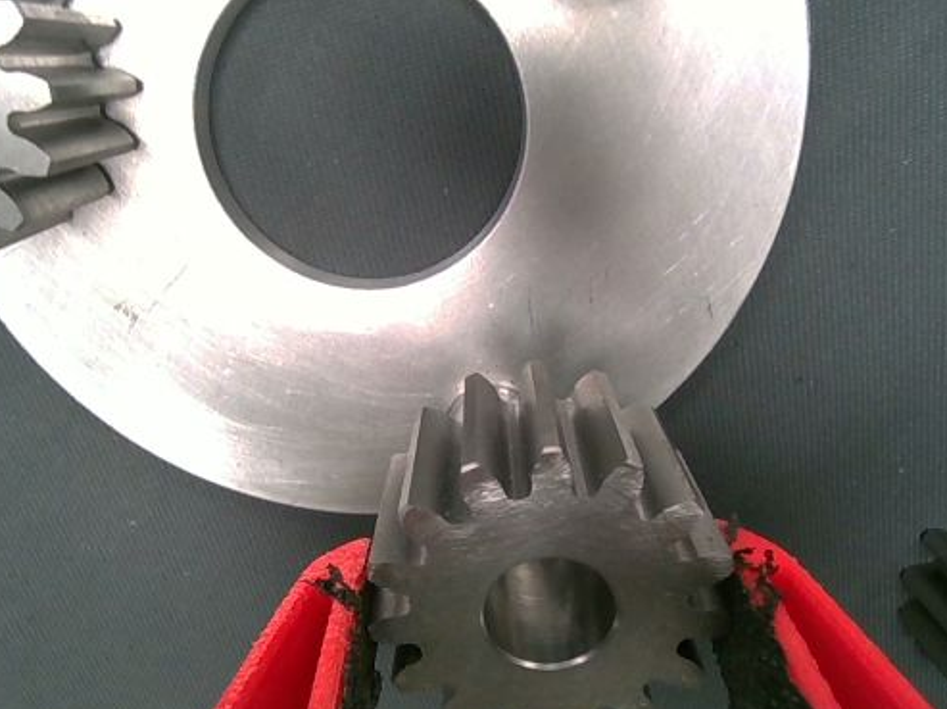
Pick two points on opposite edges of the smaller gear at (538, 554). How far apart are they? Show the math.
Actual span ≈ 3.9 cm
Endpoints: (373, 554), (730, 554)
Span in pixels = 730 − 373 = 357 px
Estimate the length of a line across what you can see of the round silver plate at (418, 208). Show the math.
Actual span ≈ 11.0 cm
Endpoints: (91, 208), (782, 208)
Span in pixels = 782 − 91 = 691 px
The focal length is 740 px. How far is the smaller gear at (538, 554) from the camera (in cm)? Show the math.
Distance = focal length × actual span / span in pixels = 740 × 3.9 / 357 = 8.1 cm
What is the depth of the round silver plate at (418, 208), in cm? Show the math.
Distance = focal length × actual span / span in pixels = 740 × 11.0 / 691 = 11.8 cm
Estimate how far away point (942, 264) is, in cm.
13.2
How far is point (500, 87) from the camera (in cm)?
11.6
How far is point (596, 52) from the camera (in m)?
0.11
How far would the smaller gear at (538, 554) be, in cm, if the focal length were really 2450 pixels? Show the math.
Distance = focal length × actual span / span in pixels = 2450 × 3.9 / 357 = 26.8 cm
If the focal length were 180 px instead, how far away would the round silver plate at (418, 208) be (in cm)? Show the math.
Distance = focal length × actual span / span in pixels = 180 × 11.0 / 691 = 2.9 cm
